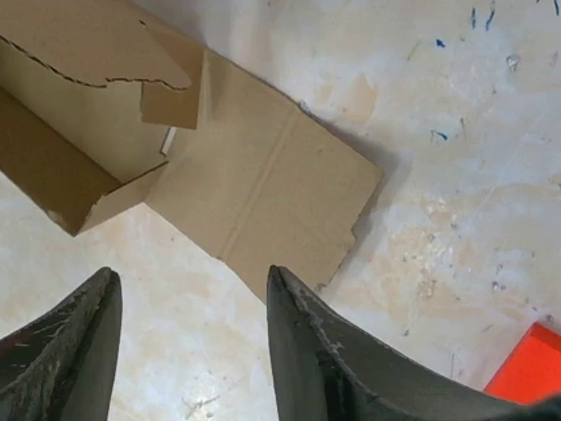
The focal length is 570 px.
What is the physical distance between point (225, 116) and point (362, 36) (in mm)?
74

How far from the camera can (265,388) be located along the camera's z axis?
293 mm

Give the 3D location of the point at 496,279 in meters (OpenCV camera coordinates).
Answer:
(0.081, 0.026, 0.229)

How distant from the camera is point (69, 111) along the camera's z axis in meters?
0.31

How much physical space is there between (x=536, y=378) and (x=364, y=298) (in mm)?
70

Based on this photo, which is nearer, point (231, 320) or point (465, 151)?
point (465, 151)

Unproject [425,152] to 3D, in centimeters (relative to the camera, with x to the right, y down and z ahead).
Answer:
(5.5, -2.3, 23.0)

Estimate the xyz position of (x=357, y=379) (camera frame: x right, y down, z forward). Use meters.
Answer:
(0.010, 0.023, 0.079)

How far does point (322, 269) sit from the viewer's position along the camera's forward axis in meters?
0.26

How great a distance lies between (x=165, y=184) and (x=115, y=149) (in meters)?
0.04

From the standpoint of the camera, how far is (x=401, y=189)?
23.8 cm

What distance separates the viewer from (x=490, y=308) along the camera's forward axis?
233 millimetres

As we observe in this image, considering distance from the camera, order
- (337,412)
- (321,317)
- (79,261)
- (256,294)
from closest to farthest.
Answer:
(337,412) → (321,317) → (256,294) → (79,261)

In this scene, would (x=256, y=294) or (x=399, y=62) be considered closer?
(x=399, y=62)

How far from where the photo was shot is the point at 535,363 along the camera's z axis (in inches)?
8.72

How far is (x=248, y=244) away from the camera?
0.28 metres

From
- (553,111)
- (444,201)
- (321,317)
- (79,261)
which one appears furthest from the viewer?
(79,261)

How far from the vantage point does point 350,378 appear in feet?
0.26

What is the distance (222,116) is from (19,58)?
0.476 feet

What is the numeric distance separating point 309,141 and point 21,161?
0.486 feet

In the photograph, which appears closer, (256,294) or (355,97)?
(355,97)

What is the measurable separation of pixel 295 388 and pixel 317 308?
0.052ft

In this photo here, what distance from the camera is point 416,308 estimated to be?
247 millimetres
